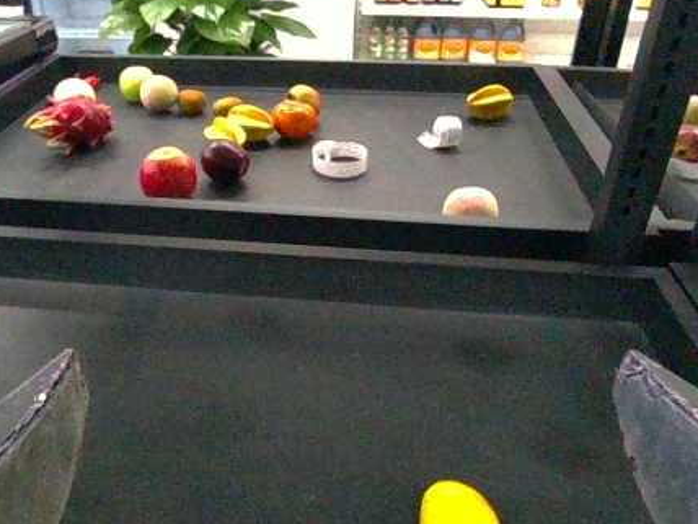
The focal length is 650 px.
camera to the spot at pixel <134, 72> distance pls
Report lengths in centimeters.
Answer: 145.1 centimeters
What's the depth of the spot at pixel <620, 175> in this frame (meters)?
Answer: 0.786 meters
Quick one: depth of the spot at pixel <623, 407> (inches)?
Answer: 4.1 inches
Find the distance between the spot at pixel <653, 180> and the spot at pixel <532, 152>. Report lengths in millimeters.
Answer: 478 millimeters
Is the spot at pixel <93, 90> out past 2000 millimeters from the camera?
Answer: No
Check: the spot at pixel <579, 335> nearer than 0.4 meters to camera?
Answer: No
